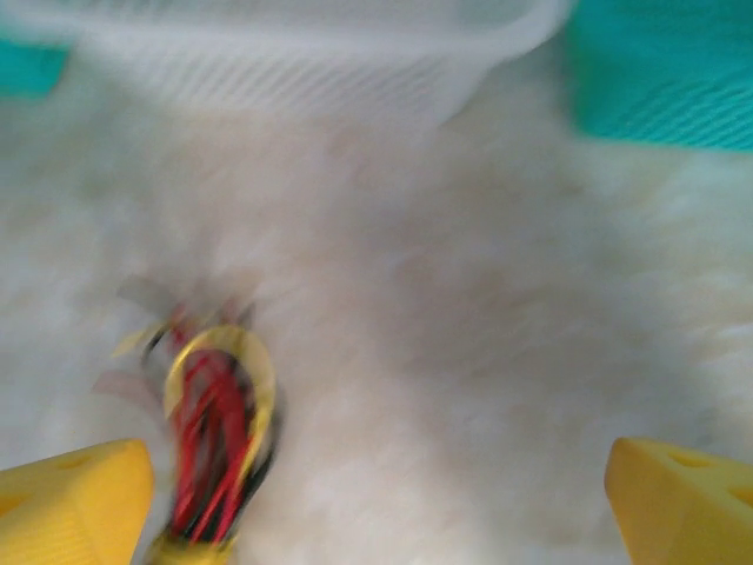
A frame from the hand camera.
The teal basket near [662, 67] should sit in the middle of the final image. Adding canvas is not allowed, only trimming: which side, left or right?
Left
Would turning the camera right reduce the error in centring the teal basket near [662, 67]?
Yes
